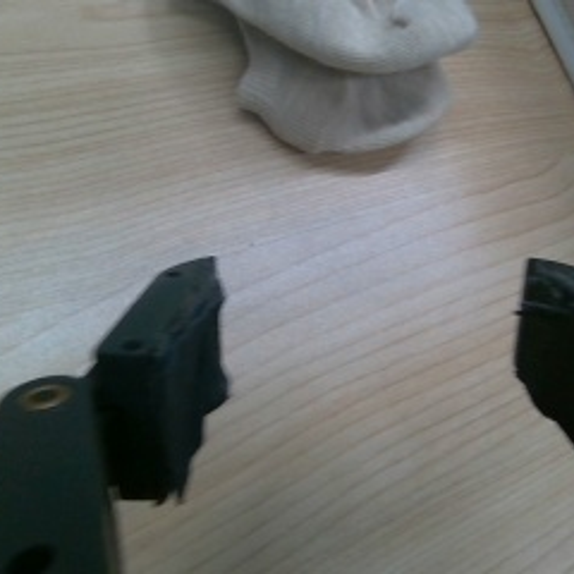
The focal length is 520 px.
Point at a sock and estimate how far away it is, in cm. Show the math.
Pixel: (331, 111)
Opposite edges: (242, 80), (437, 121)
Span in the image = sqrt((437 - 242)**2 + (121 - 80)**2) = 199 px
True span ~ 6.4 cm
Distance = focal length * true span / span in the image = 520 * 6.4 / 199 = 16.7 cm
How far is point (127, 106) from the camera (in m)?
0.16
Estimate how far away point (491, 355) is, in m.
0.17
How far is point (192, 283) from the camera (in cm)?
9.0
